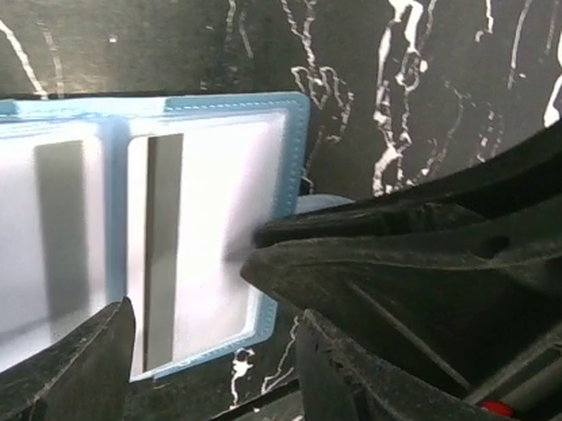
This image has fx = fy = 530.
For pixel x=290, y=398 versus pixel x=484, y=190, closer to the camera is pixel x=484, y=190.
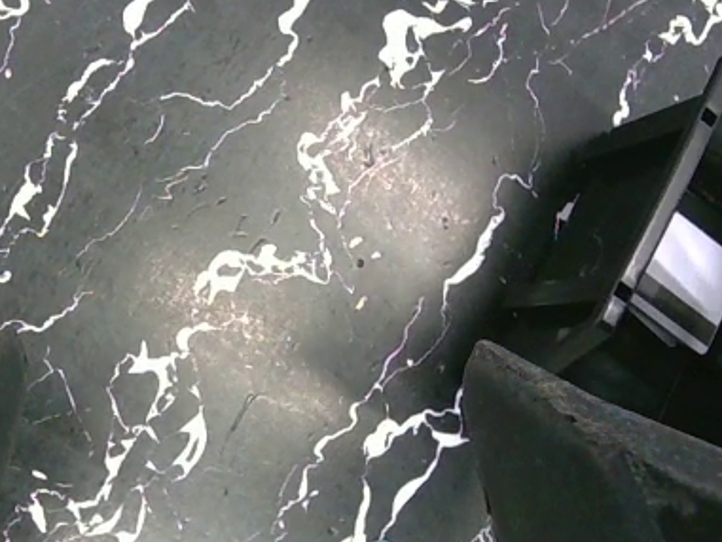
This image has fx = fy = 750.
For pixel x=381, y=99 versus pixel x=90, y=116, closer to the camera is pixel x=90, y=116.
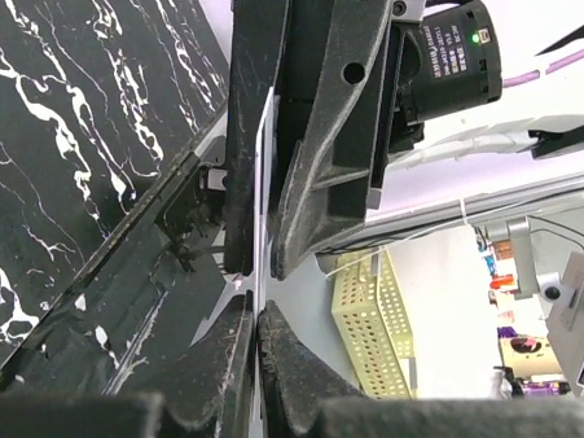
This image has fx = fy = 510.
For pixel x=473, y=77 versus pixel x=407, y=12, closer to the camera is pixel x=407, y=12.
